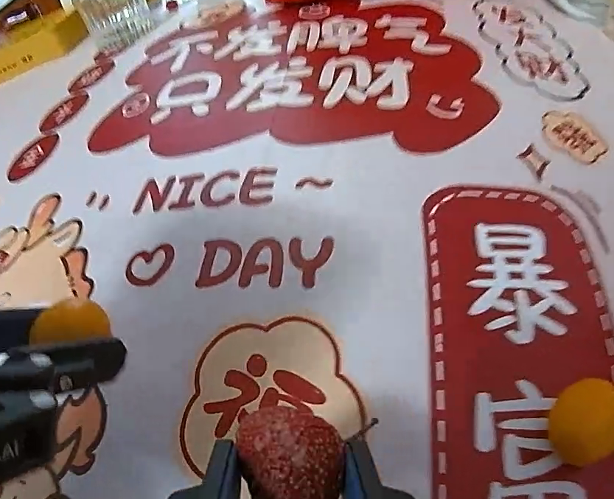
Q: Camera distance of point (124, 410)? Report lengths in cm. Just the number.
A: 19.0
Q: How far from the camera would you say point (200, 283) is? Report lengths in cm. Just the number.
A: 23.0
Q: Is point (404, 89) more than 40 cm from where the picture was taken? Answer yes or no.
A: No.
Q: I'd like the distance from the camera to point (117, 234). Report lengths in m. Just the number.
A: 0.265
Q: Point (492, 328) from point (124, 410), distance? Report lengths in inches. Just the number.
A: 7.0
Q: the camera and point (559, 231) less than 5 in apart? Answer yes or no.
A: No.
